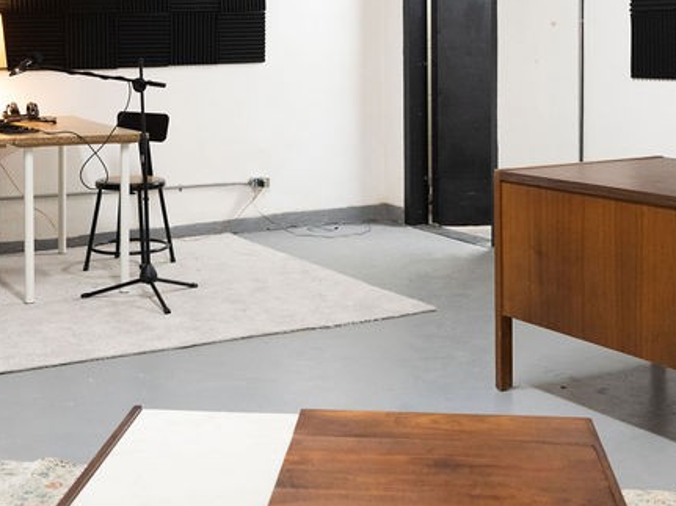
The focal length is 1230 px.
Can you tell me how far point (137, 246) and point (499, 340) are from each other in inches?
150

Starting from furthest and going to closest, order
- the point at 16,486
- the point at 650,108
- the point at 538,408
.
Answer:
the point at 650,108
the point at 538,408
the point at 16,486

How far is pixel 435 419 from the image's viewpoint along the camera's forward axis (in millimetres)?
2879

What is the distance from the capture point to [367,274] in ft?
23.1

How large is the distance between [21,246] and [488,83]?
3.39 metres

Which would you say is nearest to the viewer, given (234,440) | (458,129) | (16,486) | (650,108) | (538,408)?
(234,440)

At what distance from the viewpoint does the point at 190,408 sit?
4.48 m

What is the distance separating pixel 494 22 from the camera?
308 inches

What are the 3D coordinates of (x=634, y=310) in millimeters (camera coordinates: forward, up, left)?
(4044, -188, -965)

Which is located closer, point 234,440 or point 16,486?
point 234,440

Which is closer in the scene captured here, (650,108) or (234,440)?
(234,440)

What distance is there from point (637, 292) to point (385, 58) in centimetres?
522

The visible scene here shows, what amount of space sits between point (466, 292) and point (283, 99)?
269cm

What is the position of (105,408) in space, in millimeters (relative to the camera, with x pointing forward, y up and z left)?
(4441, -555, 833)

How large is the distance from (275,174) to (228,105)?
0.61 m

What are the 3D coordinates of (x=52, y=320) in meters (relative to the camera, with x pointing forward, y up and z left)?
(5.82, -0.32, 1.35)

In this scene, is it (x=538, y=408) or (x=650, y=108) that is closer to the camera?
(x=538, y=408)

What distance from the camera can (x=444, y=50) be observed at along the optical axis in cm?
862

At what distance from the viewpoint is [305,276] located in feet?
22.7

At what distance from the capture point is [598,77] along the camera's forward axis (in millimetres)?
6974

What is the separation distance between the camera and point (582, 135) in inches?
280

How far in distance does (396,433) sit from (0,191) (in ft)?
18.2

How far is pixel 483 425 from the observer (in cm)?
284
